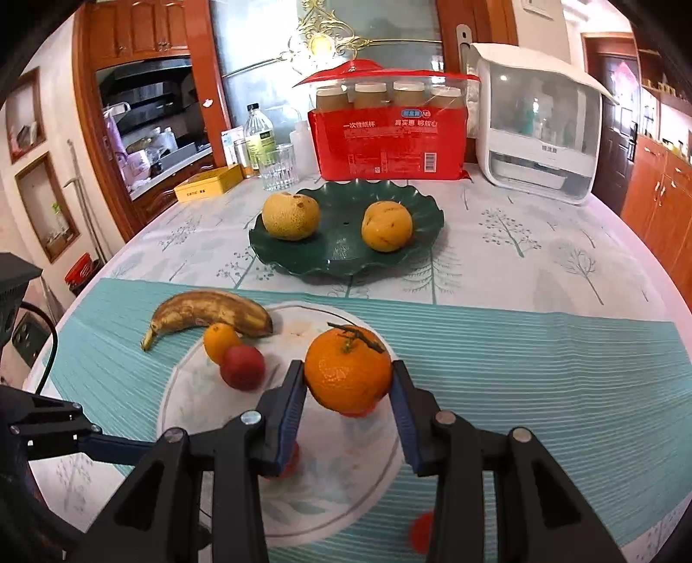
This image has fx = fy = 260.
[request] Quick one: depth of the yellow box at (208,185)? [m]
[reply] about 0.543 metres
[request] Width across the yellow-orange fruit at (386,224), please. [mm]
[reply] about 54 millimetres
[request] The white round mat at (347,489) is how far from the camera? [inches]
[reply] about 5.0 inches
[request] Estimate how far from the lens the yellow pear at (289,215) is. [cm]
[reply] about 28.1 centimetres
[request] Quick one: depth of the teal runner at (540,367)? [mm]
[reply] about 161 millimetres
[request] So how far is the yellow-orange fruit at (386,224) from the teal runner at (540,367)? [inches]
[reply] about 7.5 inches
